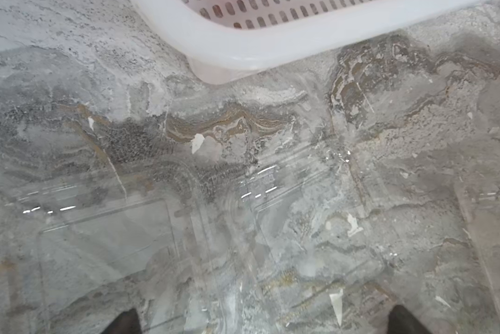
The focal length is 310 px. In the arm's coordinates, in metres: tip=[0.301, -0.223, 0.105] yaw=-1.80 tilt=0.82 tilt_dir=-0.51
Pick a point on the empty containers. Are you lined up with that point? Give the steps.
Empty containers: at (115, 226)
Where the gripper would land, going straight down: (217, 288)
Offset right in the picture ≈ -0.057 m
Offset up in the picture ≈ 0.031 m
Picture right, in the arm's axes = (cos(yaw), sin(yaw)) = (cos(-1.80), sin(-1.80)) = (-0.227, -0.974)
Picture up, in the arm's axes = (-sin(yaw), cos(yaw)) = (0.974, -0.227)
Move = offset right × picture right + offset up × picture up = -0.057 × (-0.227, -0.974) + 0.031 × (0.974, -0.227) = (0.043, 0.048) m
Goal = tip + move = (0.301, -0.223) + (0.043, 0.048) = (0.344, -0.175) m
Distance to move = √(0.043² + 0.048²) = 0.064 m
Lined up (within 0.02 m)? 0.064 ≥ 0.02, so no
